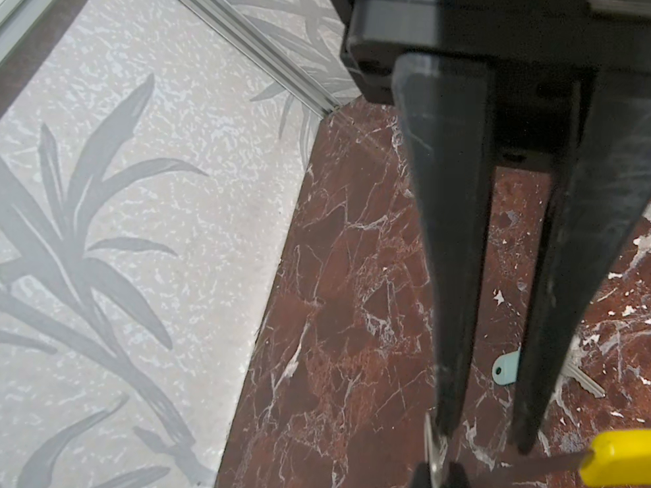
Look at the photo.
The z-distance from the camera to the surface at 243,240 is 74.0 cm.
The z-distance from the camera to the surface at 113,88 is 68.6 cm.
The z-distance from the camera to the surface at 43,45 is 64.9 cm.
The z-distance from the camera to the surface at 463,131 is 8.6 cm.
The z-distance from the camera to the surface at 329,475 is 44.1 cm.
